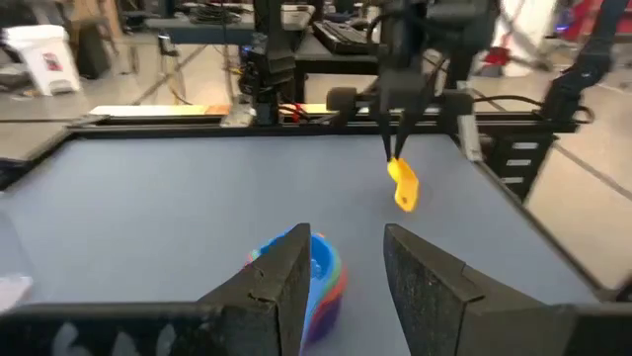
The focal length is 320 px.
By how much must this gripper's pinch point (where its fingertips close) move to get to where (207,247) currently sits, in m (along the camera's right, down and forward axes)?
(-0.138, 0.057, 0.259)

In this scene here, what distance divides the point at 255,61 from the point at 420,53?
298 millimetres

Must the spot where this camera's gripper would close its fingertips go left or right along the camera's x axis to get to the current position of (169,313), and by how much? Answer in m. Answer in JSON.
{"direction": "left", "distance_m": 0.027}

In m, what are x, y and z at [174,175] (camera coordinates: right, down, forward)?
(-0.224, -0.009, 0.494)

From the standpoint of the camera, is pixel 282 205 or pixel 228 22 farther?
pixel 228 22

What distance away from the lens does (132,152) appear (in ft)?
1.805

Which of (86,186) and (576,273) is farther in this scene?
(86,186)

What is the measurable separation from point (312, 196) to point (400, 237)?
36.6cm

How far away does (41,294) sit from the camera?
1.022ft

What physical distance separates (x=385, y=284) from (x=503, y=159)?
1.594ft

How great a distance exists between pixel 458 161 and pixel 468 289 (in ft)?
1.751

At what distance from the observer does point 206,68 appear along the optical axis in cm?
365.0

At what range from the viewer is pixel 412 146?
59.1 cm

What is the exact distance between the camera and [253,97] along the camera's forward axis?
60.3cm

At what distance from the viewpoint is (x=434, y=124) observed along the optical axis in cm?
64.4

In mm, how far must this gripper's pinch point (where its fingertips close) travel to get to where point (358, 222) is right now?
307

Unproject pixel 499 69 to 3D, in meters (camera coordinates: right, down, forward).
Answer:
(1.963, -1.216, 3.453)

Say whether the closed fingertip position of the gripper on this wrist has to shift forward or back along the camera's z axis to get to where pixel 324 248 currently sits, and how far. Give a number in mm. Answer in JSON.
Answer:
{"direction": "forward", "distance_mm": 174}

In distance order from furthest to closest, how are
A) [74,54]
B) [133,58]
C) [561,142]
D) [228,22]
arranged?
[133,58]
[74,54]
[561,142]
[228,22]

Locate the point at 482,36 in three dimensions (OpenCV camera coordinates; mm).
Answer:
(176, -156, 341)

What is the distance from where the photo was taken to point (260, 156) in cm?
54.6

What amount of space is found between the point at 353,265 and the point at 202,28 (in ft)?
2.817

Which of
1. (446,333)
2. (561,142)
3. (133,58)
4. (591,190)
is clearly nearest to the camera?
(446,333)

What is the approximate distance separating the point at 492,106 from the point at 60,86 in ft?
13.208

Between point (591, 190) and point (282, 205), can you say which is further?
point (591, 190)

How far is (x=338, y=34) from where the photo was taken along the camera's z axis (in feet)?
3.398

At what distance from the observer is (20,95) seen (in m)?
3.162
